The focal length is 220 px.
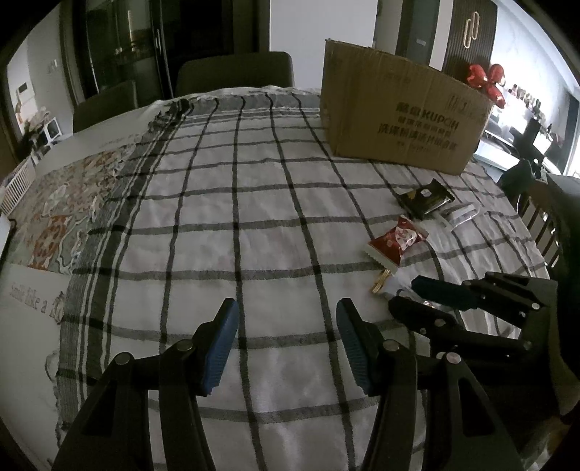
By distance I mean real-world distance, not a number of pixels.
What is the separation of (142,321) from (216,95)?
55.4 centimetres

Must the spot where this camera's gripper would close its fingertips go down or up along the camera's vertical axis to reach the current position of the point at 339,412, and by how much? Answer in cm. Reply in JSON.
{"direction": "down", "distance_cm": 7.0}

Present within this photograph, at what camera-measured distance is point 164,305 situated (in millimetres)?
149

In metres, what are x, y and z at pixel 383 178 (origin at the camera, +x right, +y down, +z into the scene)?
(0.119, -0.084, 0.250)

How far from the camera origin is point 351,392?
0.386 feet

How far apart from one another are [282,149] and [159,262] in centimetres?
20.6

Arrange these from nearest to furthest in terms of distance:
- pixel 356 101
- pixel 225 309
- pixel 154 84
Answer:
1. pixel 225 309
2. pixel 356 101
3. pixel 154 84

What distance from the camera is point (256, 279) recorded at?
16.6 centimetres

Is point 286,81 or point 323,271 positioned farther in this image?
point 286,81

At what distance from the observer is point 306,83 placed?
3.518ft

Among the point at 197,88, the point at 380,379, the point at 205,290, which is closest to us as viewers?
the point at 380,379

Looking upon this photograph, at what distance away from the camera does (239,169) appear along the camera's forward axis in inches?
9.80

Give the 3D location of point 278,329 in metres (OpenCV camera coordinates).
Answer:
(-0.006, 0.056, 0.144)

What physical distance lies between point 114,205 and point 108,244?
0.221 ft

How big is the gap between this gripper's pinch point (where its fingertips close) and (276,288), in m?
0.03

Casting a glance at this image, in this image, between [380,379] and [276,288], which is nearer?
[380,379]

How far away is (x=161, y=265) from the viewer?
0.556 feet

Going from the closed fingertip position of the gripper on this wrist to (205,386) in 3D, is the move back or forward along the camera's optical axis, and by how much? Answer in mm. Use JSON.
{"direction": "back", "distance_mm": 69}

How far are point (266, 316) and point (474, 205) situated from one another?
287 millimetres

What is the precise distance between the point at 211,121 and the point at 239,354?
15.12 inches

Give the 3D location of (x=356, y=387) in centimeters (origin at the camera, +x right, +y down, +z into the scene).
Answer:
(4.5, 9.2, 11.9)

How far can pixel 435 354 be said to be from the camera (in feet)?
0.30

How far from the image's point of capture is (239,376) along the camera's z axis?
123 mm

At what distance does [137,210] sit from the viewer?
0.685ft

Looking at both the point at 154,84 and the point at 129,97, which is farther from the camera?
the point at 154,84

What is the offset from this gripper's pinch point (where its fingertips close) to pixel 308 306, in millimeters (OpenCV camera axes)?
(15, 8, 23)

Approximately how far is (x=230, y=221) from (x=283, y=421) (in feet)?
0.55
